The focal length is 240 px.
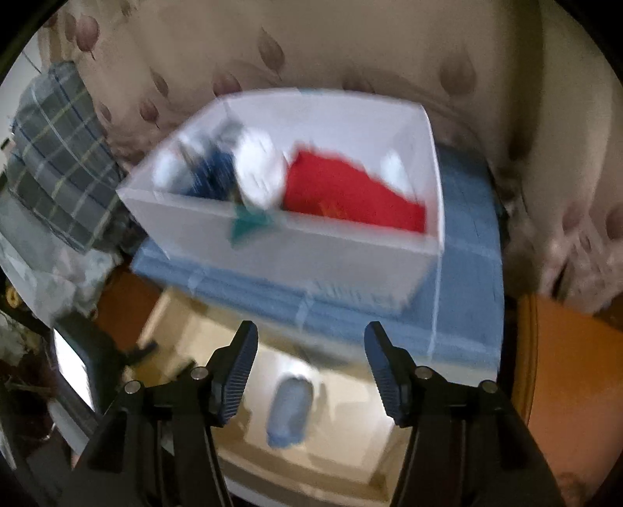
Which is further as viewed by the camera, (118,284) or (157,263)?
(118,284)

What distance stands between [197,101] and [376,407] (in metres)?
0.685

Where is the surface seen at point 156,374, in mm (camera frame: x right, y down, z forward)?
(-255, 192, 312)

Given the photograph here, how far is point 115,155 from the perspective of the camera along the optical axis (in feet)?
2.120

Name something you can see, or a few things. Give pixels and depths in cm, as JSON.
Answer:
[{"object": "white box", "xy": [311, 257], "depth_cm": 18.4}, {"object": "grey-blue roll", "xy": [290, 411], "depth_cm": 26.1}, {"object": "red garment", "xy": [350, 194], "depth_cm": 17.6}, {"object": "drawer", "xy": [350, 421], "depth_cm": 28.0}]

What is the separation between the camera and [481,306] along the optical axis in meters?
0.207

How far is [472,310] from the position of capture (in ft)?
0.676

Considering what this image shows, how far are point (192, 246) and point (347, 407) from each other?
289mm

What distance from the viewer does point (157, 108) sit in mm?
449

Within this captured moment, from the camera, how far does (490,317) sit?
198 mm

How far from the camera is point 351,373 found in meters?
0.315

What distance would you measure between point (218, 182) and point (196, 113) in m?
0.416

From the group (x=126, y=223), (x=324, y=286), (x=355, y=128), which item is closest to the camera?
(x=324, y=286)

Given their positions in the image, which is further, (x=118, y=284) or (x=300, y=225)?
(x=118, y=284)

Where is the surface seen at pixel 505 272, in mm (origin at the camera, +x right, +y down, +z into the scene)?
(384, 23, 354)

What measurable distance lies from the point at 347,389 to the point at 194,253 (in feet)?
0.879

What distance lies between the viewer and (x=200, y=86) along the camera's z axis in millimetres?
387

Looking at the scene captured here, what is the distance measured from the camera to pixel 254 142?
199mm
